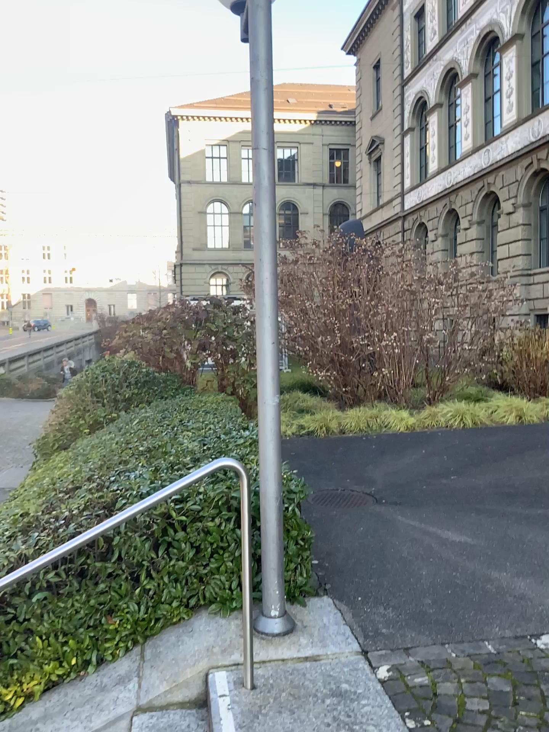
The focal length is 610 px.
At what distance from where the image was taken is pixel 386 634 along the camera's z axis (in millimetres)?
2959

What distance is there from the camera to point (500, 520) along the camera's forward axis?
4668 millimetres

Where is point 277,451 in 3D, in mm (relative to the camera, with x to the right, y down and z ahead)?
(20, 467, 3053)

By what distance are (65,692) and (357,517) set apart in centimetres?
254

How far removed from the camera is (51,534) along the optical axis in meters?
3.67

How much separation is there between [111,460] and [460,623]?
2741 millimetres

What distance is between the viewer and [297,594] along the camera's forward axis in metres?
3.34

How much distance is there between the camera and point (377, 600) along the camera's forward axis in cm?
335

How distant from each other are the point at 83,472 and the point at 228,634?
2.11 metres

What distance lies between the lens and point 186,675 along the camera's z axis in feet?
9.06

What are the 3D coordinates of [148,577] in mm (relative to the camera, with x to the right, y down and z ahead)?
(-703, 1238, 3457)

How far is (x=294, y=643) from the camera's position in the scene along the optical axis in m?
2.90

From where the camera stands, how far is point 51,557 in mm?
2441

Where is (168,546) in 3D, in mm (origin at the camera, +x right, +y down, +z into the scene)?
(-594, 1068, 3479)

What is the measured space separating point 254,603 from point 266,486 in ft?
2.34

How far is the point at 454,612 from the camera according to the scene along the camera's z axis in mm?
3162
